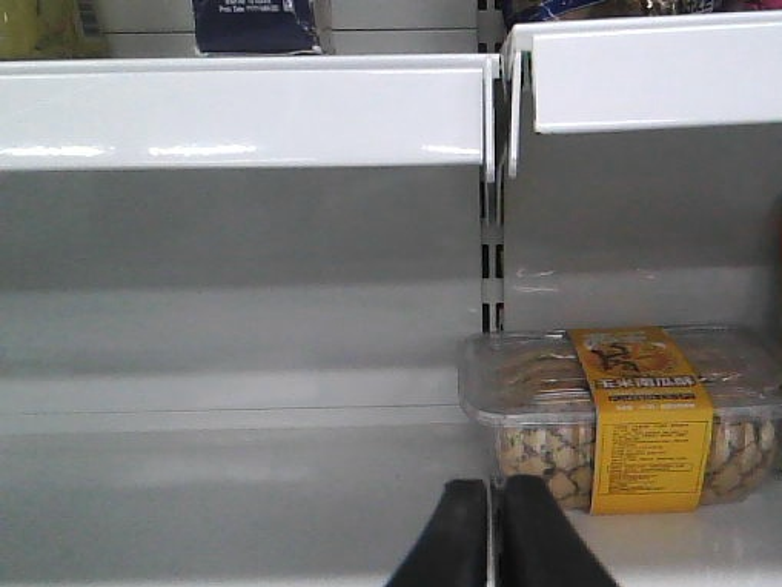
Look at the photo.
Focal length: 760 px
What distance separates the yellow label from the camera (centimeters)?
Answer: 48.7
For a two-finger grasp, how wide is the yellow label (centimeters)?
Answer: 7.1
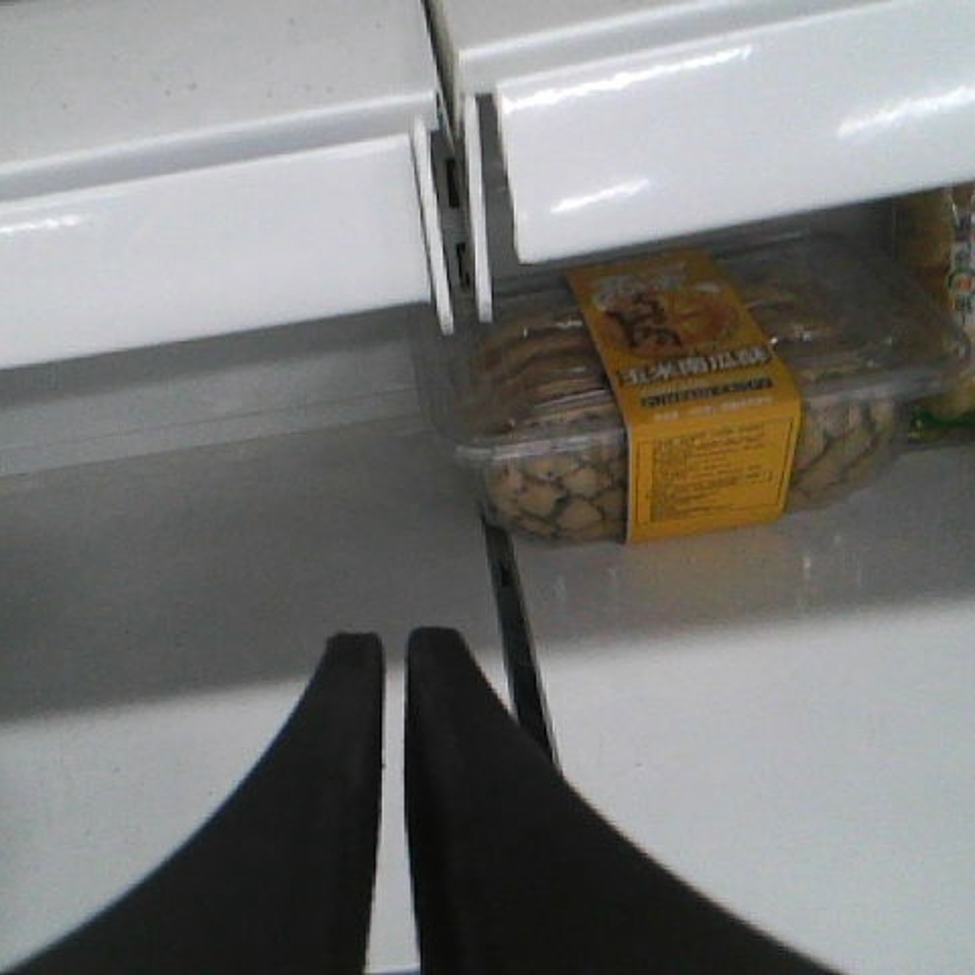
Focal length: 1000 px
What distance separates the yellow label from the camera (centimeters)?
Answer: 43.5
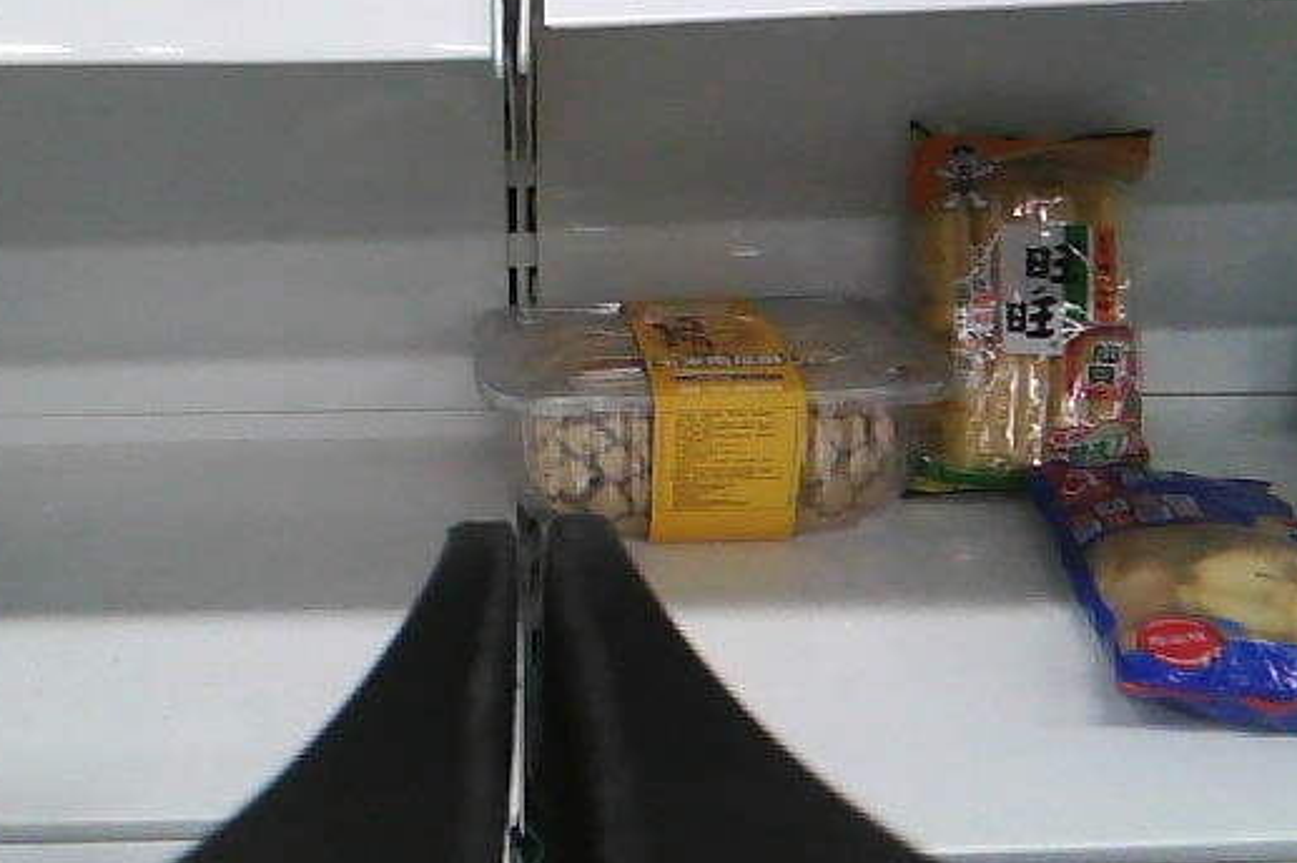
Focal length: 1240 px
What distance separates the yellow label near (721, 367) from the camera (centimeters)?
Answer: 61.6
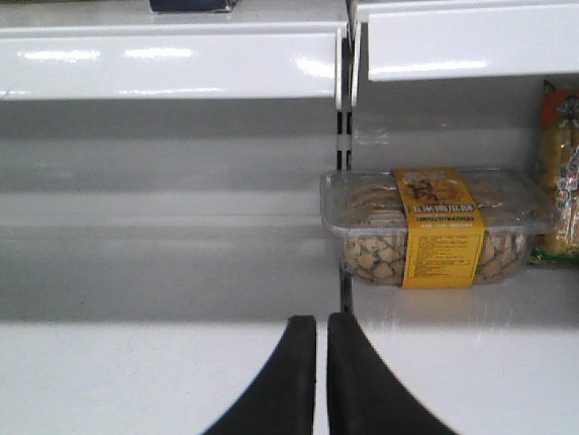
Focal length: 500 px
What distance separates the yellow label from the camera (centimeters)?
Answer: 48.5
